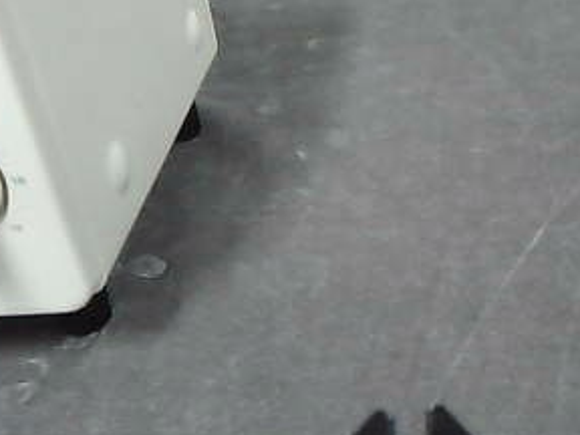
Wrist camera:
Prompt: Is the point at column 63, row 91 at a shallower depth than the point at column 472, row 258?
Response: Yes.

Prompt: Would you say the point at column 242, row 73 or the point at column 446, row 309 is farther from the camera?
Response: The point at column 242, row 73.

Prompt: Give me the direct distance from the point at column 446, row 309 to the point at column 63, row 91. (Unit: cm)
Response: Approximately 14.8cm.

